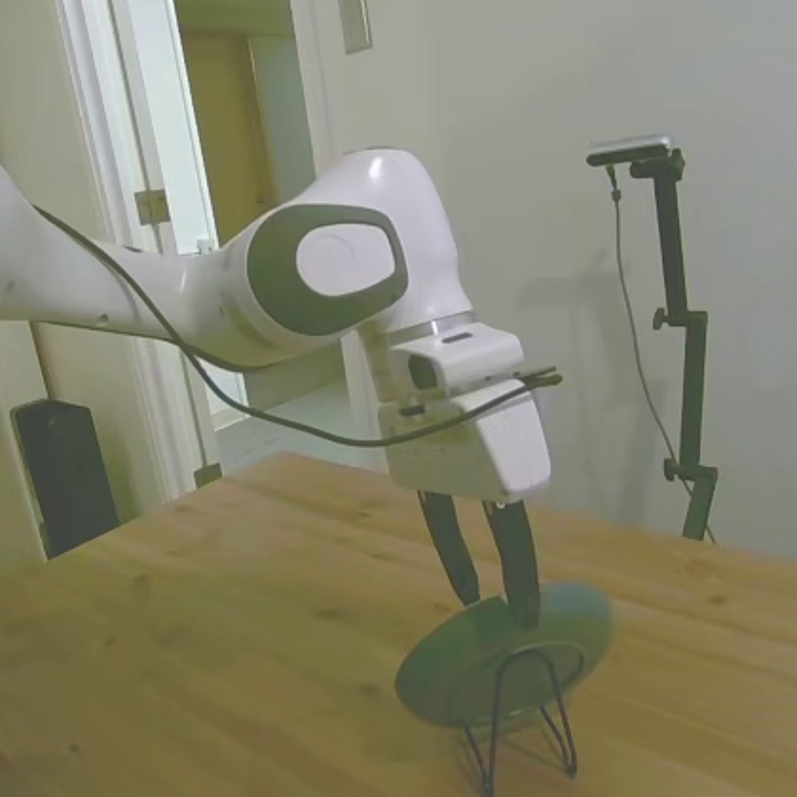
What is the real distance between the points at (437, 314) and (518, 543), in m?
0.166
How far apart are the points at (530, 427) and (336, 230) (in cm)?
17.4
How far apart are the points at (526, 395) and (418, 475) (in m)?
0.142
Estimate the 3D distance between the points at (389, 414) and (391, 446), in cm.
3.2
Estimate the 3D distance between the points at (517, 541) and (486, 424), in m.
0.098
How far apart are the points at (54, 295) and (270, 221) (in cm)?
14.8
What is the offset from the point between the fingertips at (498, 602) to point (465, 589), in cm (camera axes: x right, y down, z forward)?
-2.1, 0.0, 3.5
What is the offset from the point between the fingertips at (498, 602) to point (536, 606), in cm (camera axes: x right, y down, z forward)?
2.0, -1.1, -4.3
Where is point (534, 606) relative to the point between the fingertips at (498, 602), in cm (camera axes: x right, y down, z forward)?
1.9, -1.1, -4.3
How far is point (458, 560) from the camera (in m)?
0.596
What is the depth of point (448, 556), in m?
0.594
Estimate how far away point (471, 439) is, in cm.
48.7
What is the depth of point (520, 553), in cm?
50.9
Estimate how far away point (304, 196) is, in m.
0.495
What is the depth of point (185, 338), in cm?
54.9
